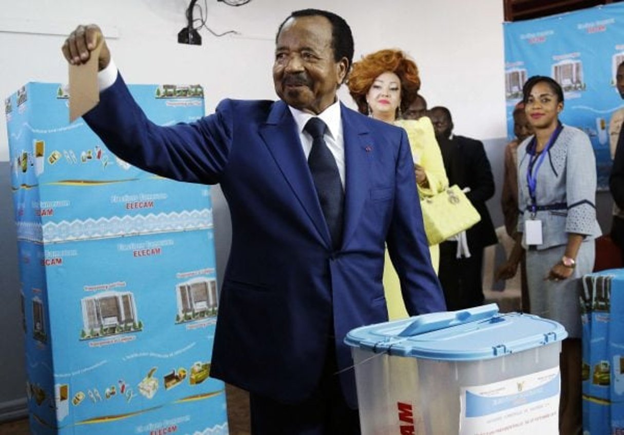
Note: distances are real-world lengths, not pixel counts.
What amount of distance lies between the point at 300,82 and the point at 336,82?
4.7 inches

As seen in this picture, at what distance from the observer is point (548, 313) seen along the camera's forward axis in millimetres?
3514

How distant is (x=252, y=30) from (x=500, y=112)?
7.04ft

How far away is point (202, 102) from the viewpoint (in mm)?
3539

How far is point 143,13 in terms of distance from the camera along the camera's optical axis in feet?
15.4

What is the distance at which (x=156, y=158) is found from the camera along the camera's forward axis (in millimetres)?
1537

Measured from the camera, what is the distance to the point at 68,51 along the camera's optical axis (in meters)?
1.28

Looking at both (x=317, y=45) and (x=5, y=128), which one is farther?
(x=5, y=128)

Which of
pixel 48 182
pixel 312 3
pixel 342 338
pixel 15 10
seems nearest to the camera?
pixel 342 338

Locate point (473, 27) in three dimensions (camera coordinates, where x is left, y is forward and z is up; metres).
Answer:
(-1.26, 5.97, 1.48)

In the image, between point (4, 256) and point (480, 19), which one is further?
point (480, 19)

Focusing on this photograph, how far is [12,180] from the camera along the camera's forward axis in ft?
11.9

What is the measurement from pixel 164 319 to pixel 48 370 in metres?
0.53

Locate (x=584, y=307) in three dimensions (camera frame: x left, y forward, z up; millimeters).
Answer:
(-1177, 3299, -387)

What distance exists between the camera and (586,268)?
3.43 metres

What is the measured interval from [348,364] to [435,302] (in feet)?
0.92

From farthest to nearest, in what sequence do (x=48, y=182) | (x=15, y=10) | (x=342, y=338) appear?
1. (x=15, y=10)
2. (x=48, y=182)
3. (x=342, y=338)

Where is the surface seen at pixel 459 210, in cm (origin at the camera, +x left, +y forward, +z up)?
(-56, 292, 3)

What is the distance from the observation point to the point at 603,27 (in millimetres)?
4891

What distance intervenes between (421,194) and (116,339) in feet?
4.88

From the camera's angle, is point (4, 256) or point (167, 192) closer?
point (167, 192)

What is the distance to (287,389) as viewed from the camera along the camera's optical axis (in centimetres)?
163

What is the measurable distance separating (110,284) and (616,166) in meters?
2.58
